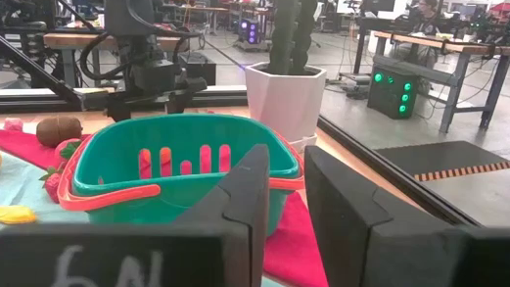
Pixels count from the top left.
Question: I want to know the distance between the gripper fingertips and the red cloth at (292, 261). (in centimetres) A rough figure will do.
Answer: about 26 centimetres

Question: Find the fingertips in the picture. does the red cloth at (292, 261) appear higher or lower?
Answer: lower

